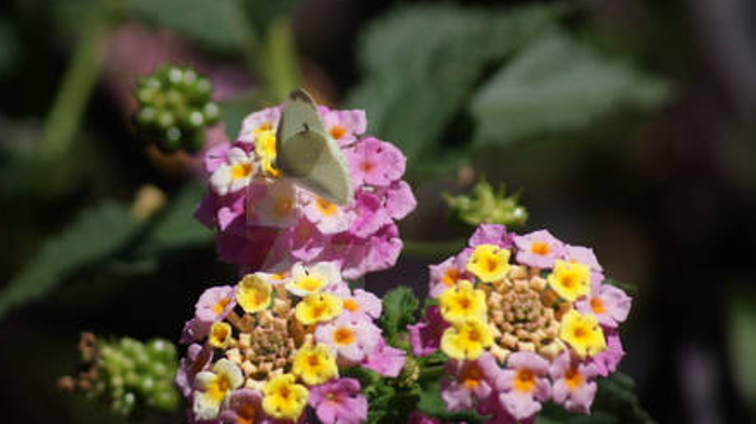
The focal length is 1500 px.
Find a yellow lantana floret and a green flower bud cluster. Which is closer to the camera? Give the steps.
Yellow lantana floret: pixel (214, 388), depth ≈ 18.4 cm
Green flower bud cluster: pixel (128, 374), depth ≈ 22.0 cm
Depths: 18.4 < 22.0
Closer: yellow lantana floret
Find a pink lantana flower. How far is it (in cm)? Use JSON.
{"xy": [298, 212], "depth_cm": 19.4}
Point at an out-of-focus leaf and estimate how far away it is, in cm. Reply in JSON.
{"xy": [434, 64], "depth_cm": 24.7}
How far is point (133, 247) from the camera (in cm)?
24.4
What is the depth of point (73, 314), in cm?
35.7
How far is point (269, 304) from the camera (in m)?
0.19
